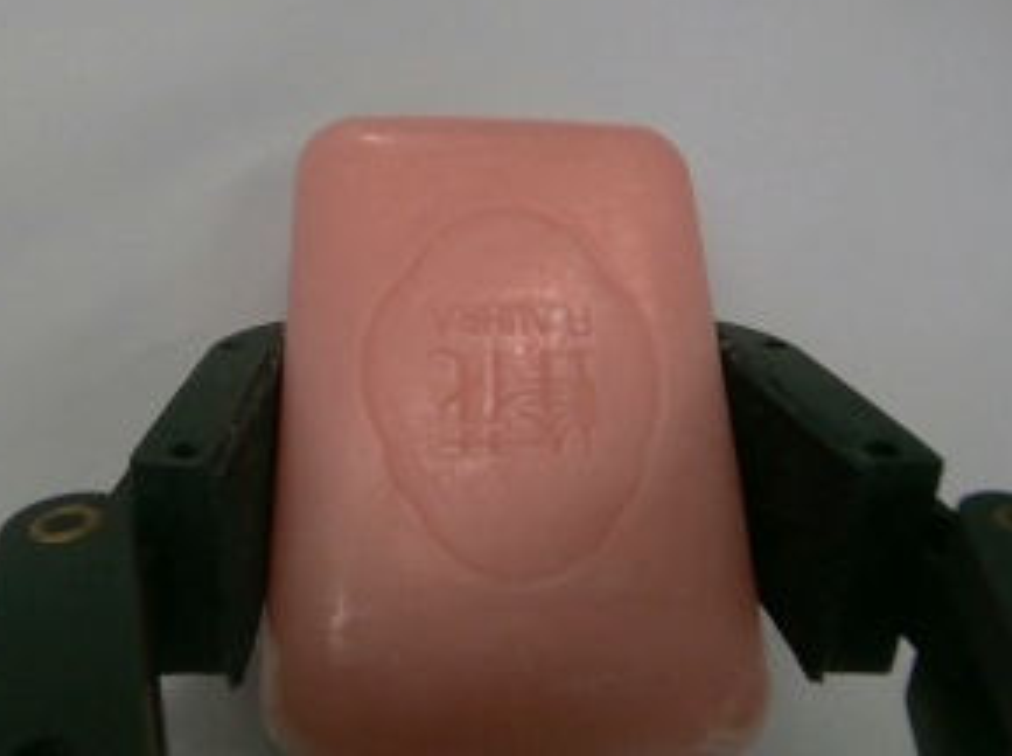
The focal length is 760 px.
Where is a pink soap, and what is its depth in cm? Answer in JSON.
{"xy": [513, 607], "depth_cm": 7.5}
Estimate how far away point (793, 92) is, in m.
0.137
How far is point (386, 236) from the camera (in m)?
0.087
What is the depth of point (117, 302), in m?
0.118
